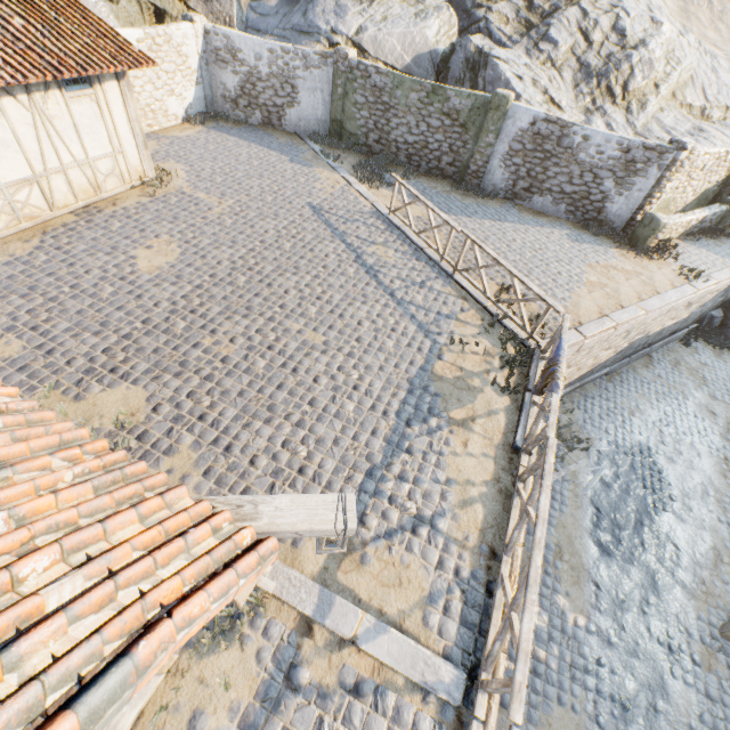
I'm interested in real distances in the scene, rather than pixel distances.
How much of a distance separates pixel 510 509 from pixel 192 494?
494cm

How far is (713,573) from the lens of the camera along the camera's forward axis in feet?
30.1

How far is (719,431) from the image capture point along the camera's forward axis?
40.8ft

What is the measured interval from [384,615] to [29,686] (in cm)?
444

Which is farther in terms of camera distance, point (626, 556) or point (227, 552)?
point (626, 556)

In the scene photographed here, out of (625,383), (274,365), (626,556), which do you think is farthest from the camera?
(625,383)

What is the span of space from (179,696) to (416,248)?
10812 mm

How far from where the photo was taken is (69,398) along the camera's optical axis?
620cm

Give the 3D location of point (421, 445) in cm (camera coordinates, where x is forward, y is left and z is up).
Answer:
(658, -102, -145)

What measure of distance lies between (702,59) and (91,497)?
3326 cm

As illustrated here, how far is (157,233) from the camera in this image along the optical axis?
9.74m

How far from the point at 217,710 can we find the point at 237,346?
18.2ft

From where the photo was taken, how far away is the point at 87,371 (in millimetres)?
6602

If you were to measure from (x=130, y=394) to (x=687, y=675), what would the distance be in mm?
12468

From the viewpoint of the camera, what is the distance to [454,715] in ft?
13.9

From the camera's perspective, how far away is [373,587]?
4.98 m

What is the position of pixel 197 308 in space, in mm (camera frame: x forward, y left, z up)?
(8070, 3695, 1248)

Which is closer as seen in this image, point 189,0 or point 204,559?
point 204,559

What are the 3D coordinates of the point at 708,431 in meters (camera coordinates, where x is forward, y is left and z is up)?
(12.38, -11.66, -2.26)

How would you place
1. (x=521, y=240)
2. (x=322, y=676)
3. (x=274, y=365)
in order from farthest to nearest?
1. (x=521, y=240)
2. (x=274, y=365)
3. (x=322, y=676)

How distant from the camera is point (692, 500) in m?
10.5

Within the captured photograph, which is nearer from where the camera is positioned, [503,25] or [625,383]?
[625,383]

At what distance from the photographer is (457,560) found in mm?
5375
